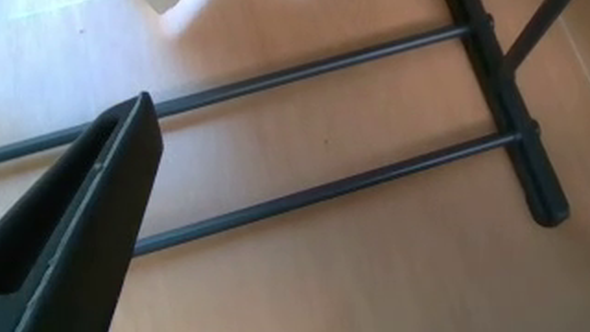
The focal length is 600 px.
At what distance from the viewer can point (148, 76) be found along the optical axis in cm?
83.2

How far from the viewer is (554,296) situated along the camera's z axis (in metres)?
0.73

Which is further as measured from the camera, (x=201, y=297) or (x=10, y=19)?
(x=10, y=19)

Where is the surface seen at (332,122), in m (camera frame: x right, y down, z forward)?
(0.052, -0.059, 0.809)

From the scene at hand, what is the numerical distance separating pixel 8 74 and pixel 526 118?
691 millimetres

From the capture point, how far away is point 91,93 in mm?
825

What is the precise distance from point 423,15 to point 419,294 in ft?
1.29

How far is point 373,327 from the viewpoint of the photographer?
2.400 feet

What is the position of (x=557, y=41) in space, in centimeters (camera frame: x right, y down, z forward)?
(37.7, -17.9, 83.2)

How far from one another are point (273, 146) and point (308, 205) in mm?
93

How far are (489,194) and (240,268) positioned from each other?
33.1 cm

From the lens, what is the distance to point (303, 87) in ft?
2.71

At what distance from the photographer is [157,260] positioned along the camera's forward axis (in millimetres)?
763

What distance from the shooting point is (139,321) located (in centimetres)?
74.0

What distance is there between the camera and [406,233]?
763mm

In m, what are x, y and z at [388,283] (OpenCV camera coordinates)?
(0.116, 0.143, 0.747)

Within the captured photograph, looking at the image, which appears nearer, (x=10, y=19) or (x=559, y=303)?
(x=559, y=303)

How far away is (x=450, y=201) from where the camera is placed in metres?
0.77

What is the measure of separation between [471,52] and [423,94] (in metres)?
0.09

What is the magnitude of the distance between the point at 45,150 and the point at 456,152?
53.1 cm
